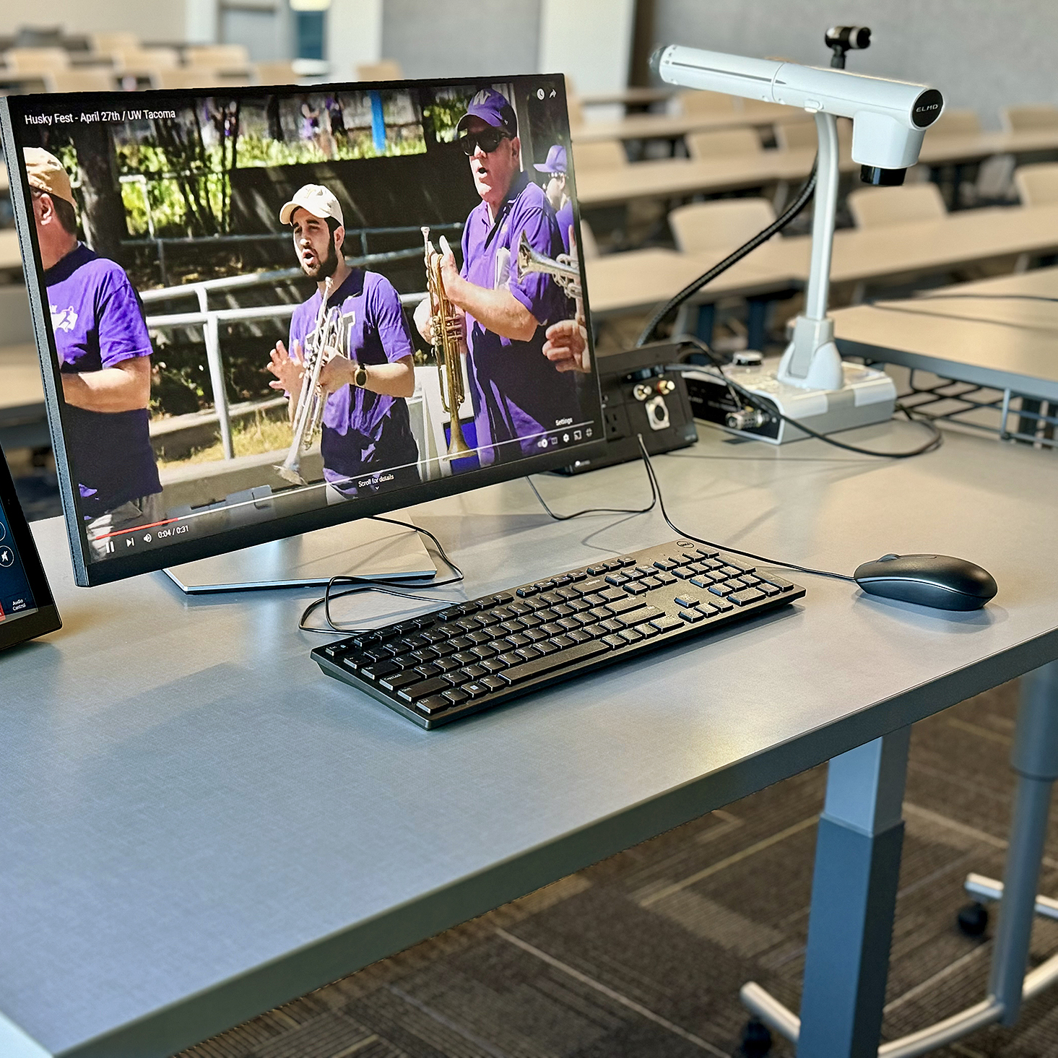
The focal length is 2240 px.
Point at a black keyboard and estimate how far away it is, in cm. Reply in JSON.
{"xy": [549, 630], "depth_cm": 179.4}
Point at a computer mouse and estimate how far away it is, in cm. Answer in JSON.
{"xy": [928, 580], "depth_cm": 187.1}
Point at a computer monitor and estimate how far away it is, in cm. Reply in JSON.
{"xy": [285, 284], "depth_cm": 183.9}
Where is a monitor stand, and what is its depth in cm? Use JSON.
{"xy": [310, 561], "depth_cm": 199.4}
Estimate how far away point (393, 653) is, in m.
1.741
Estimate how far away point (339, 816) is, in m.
1.559
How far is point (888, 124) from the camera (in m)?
2.149
